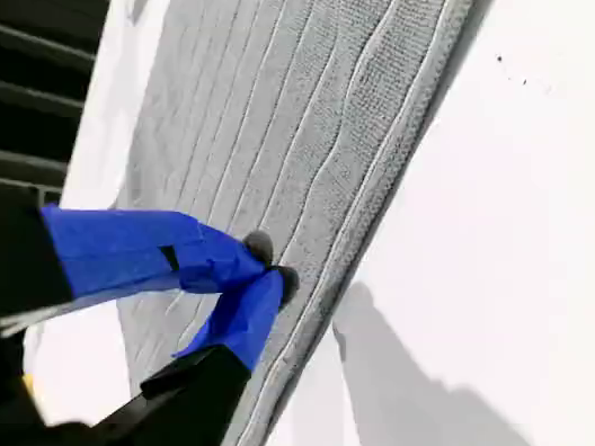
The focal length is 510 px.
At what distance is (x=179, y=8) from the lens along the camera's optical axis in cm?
37.1

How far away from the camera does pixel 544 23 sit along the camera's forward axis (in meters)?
0.107

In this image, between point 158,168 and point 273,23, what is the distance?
0.163m

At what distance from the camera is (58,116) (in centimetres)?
261.3

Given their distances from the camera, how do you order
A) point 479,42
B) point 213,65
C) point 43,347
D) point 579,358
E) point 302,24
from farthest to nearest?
point 43,347
point 213,65
point 302,24
point 479,42
point 579,358

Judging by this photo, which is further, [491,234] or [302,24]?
[302,24]

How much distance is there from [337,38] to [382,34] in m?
0.024

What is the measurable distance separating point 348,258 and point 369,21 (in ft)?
0.246

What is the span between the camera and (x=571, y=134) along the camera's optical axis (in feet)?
0.324

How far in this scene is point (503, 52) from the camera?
0.116 m

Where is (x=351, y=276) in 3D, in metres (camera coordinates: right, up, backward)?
(0.016, -0.016, -0.153)

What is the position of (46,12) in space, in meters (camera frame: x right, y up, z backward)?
(-1.065, 0.894, -2.221)

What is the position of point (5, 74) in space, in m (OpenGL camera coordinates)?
(-1.335, 0.677, -2.393)

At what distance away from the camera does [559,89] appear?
0.336ft

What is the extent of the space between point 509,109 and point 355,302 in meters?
0.068

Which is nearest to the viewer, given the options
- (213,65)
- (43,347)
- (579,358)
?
(579,358)

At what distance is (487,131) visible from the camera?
4.59 inches

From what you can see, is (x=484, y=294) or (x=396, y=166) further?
(x=396, y=166)

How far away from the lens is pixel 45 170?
269.8 cm

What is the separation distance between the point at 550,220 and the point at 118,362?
0.329 metres

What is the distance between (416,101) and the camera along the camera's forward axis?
0.454 feet

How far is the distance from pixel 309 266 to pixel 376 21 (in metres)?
0.081

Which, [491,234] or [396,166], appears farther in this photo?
[396,166]
